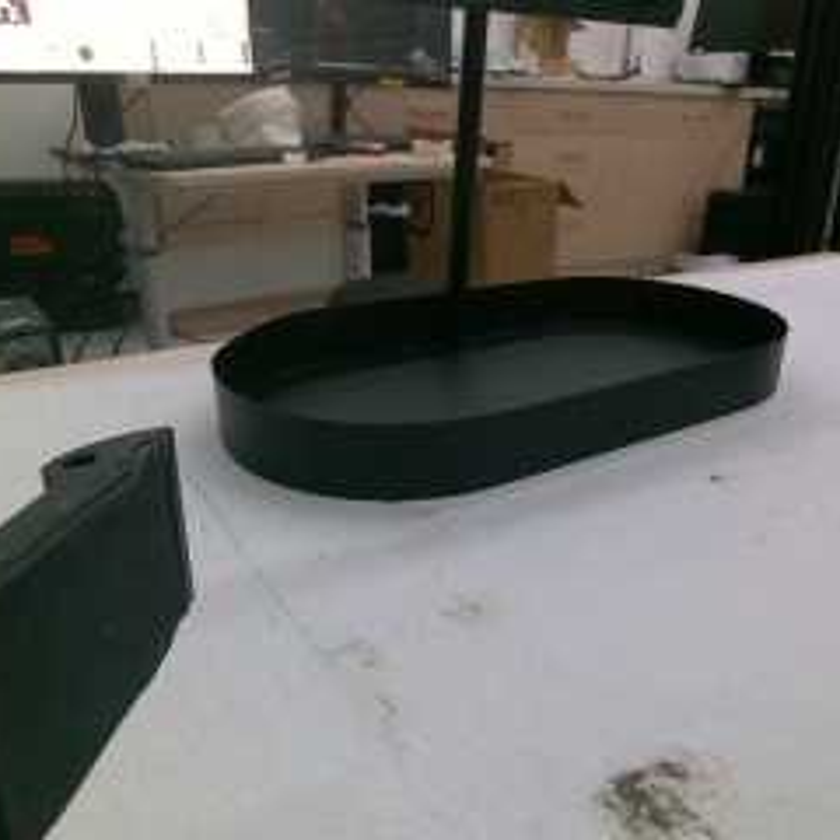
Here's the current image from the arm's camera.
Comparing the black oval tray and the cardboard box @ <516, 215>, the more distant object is the cardboard box.
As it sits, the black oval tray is 33mm tall.
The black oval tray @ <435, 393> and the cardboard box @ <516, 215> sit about 2024mm from each other.
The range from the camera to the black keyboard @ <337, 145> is 1806mm.
